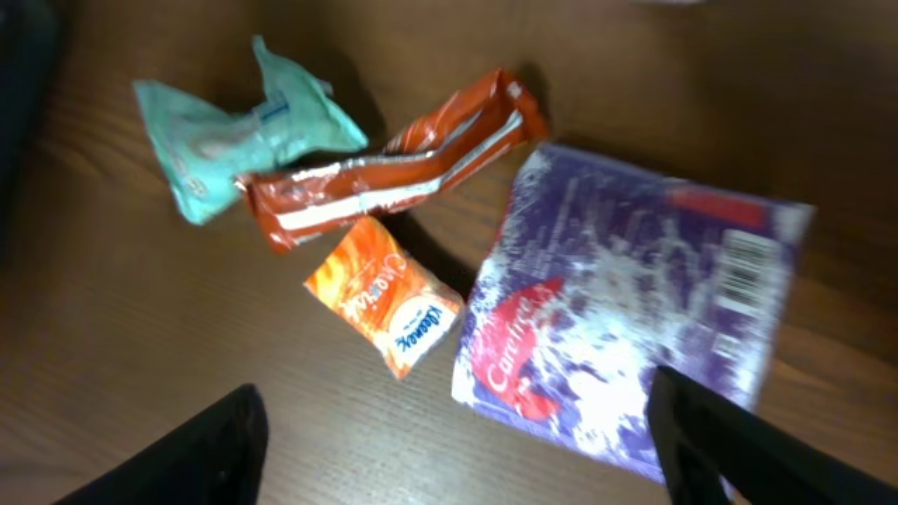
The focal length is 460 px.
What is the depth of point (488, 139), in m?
0.24
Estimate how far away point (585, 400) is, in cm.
18.3
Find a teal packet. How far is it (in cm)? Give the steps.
Pixel: (213, 145)
Opposite edges: (159, 157), (319, 81)
Size in pixels = √((319 − 159)² + (157 − 81)²) = 177 px
Physical size ≈ 10.2 cm
Distance = focal length × physical size / size in pixels = 460 × 10.2 / 177 = 26.5 cm
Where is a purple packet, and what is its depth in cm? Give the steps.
Pixel: (634, 278)
Opposite edges: (482, 269), (770, 354)
Size in pixels = √((770 − 482)² + (354 − 269)²) = 300 px
Physical size ≈ 11.9 cm
Distance = focal length × physical size / size in pixels = 460 × 11.9 / 300 = 18.2 cm
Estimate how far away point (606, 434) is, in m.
0.18
